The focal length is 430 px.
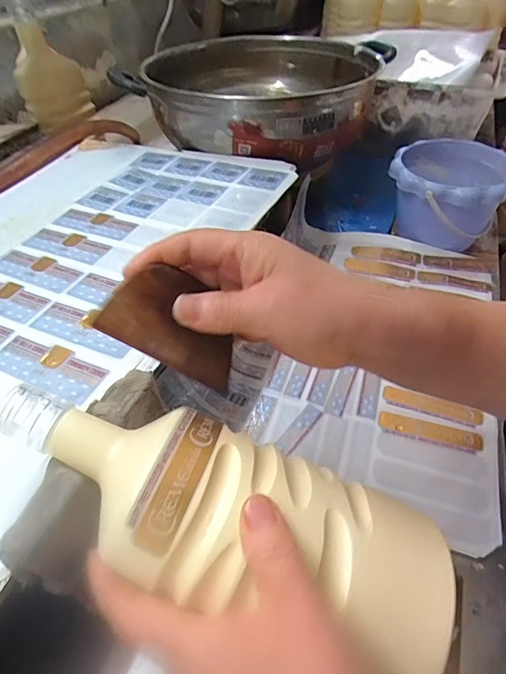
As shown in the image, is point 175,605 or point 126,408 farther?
point 126,408

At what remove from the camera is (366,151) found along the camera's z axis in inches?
33.38

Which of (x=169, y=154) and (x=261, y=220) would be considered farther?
(x=169, y=154)

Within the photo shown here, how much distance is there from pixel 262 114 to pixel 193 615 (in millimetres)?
489

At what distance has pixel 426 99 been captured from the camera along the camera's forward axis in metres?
0.72

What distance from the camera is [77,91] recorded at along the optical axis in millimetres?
623

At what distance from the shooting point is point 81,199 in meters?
0.49

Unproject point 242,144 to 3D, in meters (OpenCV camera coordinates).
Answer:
(-0.012, -0.235, 0.527)

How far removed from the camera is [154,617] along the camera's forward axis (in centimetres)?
19.0

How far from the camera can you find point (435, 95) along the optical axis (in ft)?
2.34

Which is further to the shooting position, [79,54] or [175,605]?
[79,54]

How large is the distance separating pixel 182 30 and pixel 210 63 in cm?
69.5

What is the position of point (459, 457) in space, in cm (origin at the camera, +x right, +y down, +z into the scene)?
(18.7, 10.9, 39.1)

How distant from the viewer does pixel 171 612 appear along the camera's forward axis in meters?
0.19

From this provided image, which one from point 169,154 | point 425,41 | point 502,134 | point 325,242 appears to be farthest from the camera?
point 502,134

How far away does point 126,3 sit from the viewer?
1.01m

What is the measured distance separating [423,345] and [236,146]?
1.269 ft

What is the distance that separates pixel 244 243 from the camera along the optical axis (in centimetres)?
24.0

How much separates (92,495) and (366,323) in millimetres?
170

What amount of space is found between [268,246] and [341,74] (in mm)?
587

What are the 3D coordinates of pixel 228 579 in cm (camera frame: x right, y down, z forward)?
(-1.1, 10.6, 19.0)

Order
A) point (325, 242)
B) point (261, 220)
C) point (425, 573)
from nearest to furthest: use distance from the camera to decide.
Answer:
point (425, 573) → point (261, 220) → point (325, 242)

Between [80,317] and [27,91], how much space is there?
456 millimetres
